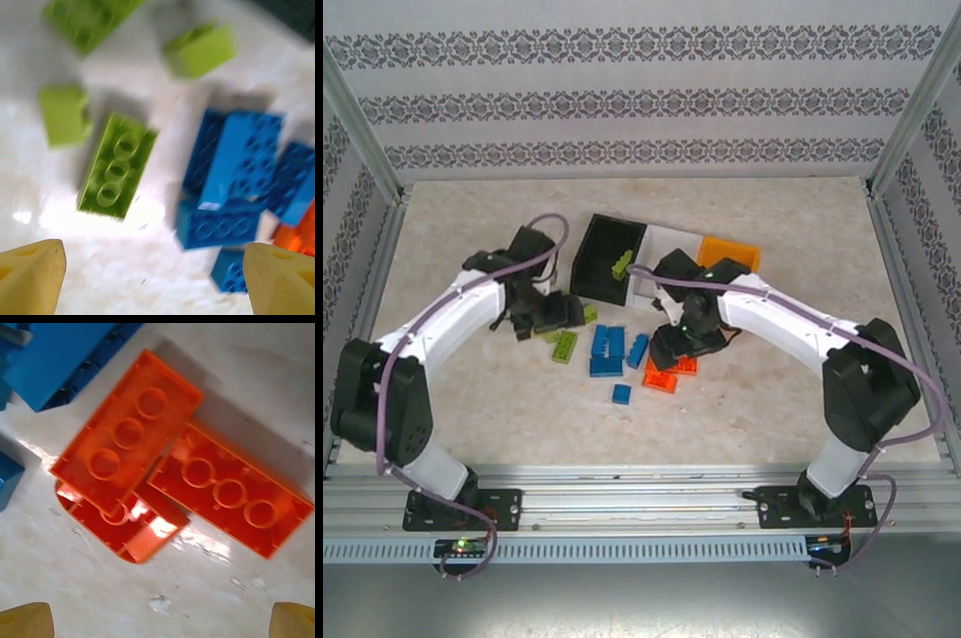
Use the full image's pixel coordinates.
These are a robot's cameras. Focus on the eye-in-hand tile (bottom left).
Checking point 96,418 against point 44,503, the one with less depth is point 96,418.
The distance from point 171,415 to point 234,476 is 0.036 metres.
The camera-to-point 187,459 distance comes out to 0.141 metres.
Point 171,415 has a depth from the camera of 0.140 metres.
